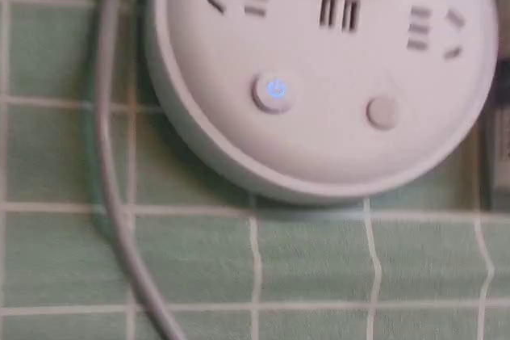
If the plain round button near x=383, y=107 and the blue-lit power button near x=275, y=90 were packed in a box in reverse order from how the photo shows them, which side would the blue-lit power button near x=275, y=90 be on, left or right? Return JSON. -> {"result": "right"}
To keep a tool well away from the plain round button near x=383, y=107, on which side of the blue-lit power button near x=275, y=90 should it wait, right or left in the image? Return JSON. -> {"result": "left"}
